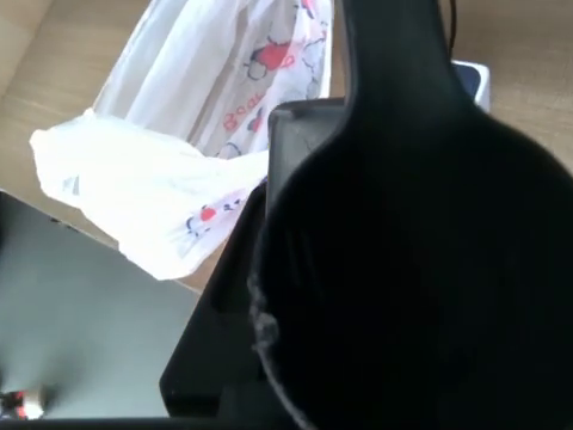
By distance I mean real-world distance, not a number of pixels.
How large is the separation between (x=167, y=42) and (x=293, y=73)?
0.128 m

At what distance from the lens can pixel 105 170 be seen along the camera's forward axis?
0.315m

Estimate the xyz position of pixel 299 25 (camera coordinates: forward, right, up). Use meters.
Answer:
(0.414, 0.015, 0.204)

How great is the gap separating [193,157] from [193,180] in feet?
0.070

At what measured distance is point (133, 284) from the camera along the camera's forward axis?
53.07 inches

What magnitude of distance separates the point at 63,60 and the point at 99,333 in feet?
3.338

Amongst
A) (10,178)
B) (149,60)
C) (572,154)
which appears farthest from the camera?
(10,178)

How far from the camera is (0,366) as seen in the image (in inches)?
57.18

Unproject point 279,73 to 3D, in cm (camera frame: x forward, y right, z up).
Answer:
(40.8, -0.6, 15.0)

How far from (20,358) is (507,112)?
1.700 meters

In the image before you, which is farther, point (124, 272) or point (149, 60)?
point (124, 272)

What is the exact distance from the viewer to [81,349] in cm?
134.1

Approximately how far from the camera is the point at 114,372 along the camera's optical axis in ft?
4.147

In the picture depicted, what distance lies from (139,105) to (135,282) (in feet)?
3.542

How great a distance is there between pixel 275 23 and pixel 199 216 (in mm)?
243

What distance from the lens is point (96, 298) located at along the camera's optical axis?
1.388 meters

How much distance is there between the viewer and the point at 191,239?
1.161 ft

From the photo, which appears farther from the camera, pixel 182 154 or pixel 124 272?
pixel 124 272

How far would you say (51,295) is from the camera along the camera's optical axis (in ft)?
4.826

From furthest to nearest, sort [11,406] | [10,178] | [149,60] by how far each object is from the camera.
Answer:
1. [11,406]
2. [10,178]
3. [149,60]

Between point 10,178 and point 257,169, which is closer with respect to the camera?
point 257,169

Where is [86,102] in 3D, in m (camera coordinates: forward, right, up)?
(0.543, -0.273, 0.156)

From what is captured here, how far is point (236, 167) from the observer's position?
0.324 metres
